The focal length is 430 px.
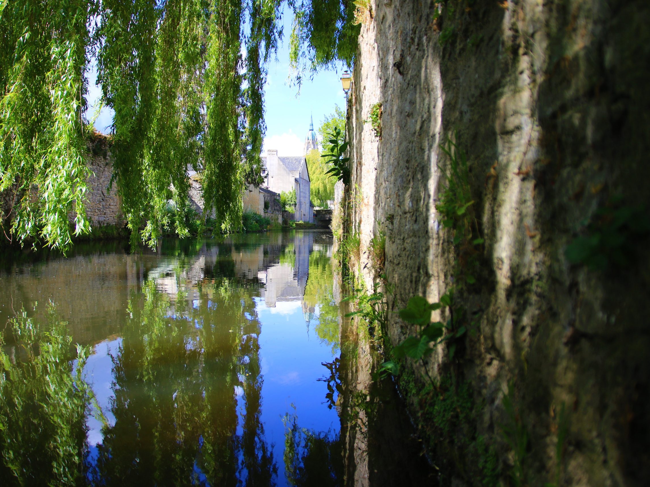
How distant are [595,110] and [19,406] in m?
3.02

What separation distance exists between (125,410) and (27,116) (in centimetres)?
246

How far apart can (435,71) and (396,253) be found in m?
1.32

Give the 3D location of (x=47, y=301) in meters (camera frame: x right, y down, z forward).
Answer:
(-3.24, 0.67, 4.96)

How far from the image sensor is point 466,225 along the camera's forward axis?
1.67 metres

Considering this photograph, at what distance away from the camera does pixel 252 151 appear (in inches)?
244

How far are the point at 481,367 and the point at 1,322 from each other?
14.3 feet

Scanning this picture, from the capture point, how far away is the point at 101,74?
372cm

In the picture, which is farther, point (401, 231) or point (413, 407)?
point (401, 231)

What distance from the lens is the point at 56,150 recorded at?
10.2 ft

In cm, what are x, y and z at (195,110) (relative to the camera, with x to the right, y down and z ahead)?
(-166, -171, 553)

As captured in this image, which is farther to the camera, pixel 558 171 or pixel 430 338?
pixel 430 338

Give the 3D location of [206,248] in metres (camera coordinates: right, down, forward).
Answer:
(-3.67, 0.17, 13.27)

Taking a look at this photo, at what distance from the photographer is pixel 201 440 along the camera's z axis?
7.03 ft

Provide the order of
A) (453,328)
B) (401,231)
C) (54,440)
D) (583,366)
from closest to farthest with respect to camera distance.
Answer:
(583,366) → (453,328) → (54,440) → (401,231)

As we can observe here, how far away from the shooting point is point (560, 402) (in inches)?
42.1

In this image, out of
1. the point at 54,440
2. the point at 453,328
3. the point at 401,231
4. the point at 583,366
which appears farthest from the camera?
the point at 401,231

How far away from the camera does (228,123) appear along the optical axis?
18.0ft

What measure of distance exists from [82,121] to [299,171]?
45117 mm

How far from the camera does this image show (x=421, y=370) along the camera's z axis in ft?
7.72

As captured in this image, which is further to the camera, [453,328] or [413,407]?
[413,407]

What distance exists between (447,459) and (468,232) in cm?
95

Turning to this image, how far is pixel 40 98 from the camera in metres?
3.28
